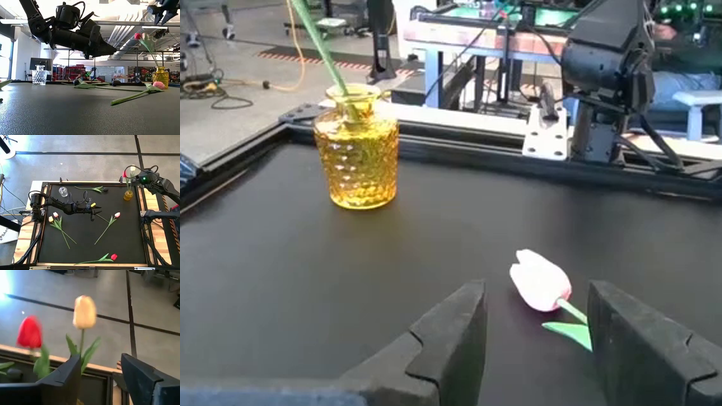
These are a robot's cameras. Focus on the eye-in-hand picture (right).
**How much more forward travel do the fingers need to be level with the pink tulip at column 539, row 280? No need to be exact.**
0.16 metres in the pointing direction.

